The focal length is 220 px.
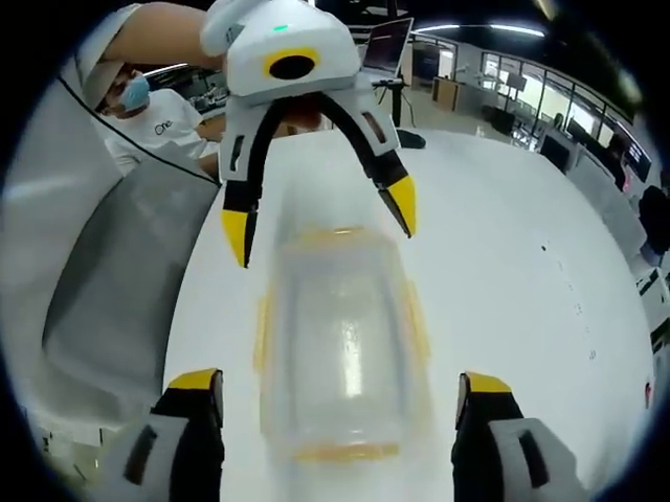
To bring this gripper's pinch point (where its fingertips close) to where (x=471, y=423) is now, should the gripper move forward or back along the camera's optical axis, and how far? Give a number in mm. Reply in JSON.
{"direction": "back", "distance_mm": 71}

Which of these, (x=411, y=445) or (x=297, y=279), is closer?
(x=411, y=445)

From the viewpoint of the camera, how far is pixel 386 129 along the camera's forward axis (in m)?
0.132

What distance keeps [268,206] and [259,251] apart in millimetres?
98

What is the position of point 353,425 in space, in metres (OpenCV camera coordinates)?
(0.015, 0.143, 0.162)

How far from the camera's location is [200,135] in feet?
2.501

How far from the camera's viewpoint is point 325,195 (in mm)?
351

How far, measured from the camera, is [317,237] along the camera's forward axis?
0.966 feet

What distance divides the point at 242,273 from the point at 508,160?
0.727 m

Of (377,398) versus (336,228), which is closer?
(377,398)

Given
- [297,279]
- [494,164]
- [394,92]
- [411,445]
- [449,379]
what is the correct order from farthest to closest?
[394,92] > [494,164] > [297,279] > [449,379] > [411,445]

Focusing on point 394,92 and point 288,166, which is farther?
point 394,92

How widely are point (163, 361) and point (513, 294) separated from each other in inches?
18.69

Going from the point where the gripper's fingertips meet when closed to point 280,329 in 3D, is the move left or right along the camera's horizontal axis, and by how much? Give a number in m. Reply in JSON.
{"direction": "left", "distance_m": 0.071}

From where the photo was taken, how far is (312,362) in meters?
0.200

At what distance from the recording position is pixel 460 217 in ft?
0.997

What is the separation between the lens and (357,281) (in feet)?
0.823

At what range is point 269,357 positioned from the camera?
20.5 centimetres

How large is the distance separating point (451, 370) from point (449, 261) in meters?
0.137

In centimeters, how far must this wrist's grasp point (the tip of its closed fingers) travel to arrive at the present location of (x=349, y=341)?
8.5

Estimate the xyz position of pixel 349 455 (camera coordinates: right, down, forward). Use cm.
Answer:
(1.1, 16.9, 14.4)

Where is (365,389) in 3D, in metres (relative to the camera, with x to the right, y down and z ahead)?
(0.027, 0.114, 0.181)

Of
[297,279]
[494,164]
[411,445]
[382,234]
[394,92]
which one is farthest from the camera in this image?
[394,92]

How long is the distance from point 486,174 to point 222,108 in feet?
6.604

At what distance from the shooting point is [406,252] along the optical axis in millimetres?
270

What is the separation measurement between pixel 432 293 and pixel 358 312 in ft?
0.291

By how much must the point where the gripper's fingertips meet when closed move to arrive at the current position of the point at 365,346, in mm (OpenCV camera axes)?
(18, 23, 79)
